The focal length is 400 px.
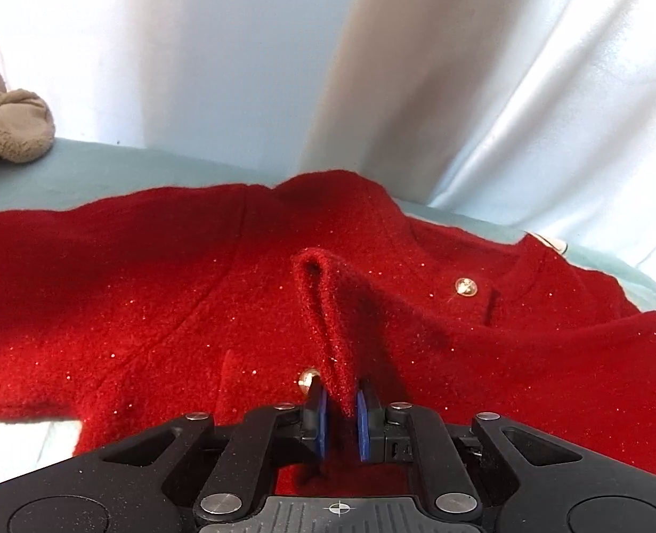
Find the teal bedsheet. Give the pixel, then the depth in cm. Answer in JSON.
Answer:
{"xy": [135, 167], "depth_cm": 32.5}

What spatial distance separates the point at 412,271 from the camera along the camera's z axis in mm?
293

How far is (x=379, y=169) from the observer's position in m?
0.386

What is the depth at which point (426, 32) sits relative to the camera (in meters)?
0.272

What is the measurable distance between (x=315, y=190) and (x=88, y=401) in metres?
0.216

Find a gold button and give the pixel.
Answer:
(308,378)

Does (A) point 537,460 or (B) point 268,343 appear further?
(B) point 268,343

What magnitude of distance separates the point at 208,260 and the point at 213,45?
0.193 m

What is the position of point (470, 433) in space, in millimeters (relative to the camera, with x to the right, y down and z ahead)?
(35, 41, 88)

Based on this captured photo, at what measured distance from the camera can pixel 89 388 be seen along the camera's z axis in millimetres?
181

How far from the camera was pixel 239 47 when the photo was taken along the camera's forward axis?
299mm

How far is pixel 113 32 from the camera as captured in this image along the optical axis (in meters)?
0.295

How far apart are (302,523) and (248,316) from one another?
19.1 centimetres

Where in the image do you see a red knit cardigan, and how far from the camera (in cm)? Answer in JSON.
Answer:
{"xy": [135, 313], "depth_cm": 21.9}

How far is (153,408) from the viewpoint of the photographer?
18.6 cm

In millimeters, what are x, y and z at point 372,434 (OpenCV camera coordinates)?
(11, 43, 95)

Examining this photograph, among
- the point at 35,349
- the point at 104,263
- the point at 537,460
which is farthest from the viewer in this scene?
the point at 104,263

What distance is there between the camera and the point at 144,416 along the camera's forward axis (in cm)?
18.1

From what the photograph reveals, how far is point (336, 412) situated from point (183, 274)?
160 millimetres

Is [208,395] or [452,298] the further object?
[452,298]
